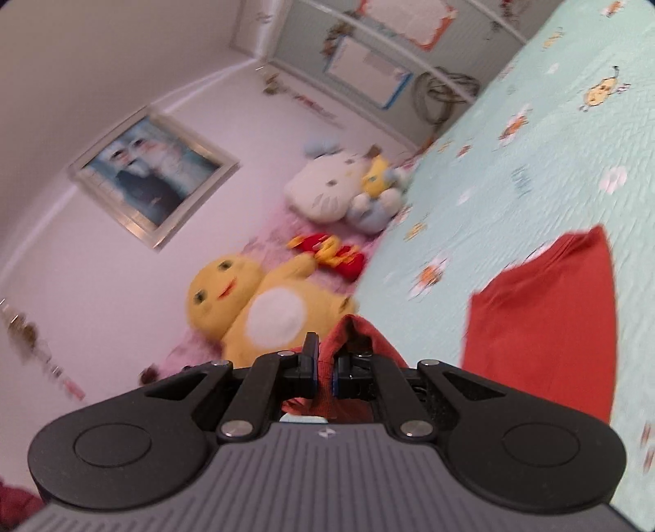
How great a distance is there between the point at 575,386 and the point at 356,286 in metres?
1.092

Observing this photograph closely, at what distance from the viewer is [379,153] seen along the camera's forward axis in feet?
7.508

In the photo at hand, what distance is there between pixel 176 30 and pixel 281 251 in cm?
180.3

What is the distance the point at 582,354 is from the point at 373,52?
2.457 meters

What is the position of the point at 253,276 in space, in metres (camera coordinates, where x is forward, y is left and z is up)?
(1.157, 0.291, -0.032)

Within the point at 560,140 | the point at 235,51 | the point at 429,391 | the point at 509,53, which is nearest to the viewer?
the point at 429,391

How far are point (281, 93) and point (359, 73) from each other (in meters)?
0.656

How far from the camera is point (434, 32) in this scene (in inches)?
63.29

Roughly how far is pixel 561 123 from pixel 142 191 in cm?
187.3

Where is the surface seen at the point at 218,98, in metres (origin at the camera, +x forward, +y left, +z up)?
(1.932, 0.823, 1.266)

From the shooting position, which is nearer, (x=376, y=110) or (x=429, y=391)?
(x=429, y=391)

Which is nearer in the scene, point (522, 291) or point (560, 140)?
point (522, 291)

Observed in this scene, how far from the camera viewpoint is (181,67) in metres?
1.801

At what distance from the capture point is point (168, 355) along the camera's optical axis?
3.978 feet

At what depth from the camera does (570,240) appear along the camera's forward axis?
0.302 metres

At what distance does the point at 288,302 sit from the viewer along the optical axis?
3.515ft

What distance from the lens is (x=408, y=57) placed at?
185.2 centimetres

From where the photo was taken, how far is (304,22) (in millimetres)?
1901

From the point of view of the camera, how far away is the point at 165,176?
5.148 ft

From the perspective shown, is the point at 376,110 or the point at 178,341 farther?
the point at 376,110

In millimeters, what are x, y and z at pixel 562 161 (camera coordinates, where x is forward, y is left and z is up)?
(405, -419, 191)

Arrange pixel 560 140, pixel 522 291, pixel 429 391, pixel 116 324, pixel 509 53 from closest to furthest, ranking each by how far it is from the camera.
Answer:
pixel 429 391 → pixel 522 291 → pixel 560 140 → pixel 116 324 → pixel 509 53

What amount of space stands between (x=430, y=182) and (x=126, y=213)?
1551mm
